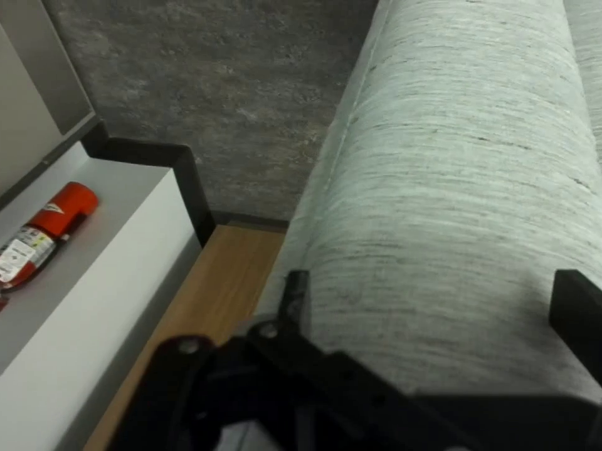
- Is the red fire extinguisher @ 44,234 more than 2.8 feet from where the picture was taken? Return a boolean.
= True
- I'm wondering how far the surface at 29,89 is from the red fire extinguisher @ 44,234. [feet] Digits only.
= 2.0
- The surface at 56,200 — depth in feet? Digits only.
= 6.2
- The surface at 69,38: more than 10 feet from the lens or not? Return a boolean.
= False
- I want to know how far the surface at 538,422 is from the camera. [feet] Digits only.
= 0.3
- Any idea how far the surface at 56,200 is from the surface at 54,65 in feet? Digits only.
= 1.8
